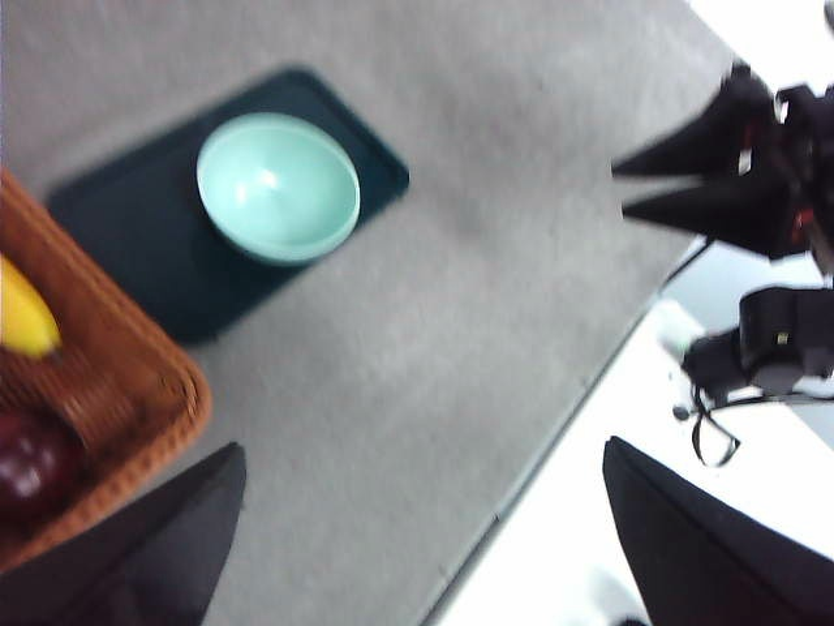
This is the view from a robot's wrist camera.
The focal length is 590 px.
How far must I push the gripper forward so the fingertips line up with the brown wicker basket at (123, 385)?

254 millimeters

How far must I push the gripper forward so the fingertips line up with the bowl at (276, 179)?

414 millimeters

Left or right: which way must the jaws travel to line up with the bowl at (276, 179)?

left

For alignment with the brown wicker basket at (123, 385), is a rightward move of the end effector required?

no

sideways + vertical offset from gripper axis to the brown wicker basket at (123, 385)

left: 206 millimeters / down: 115 millimeters

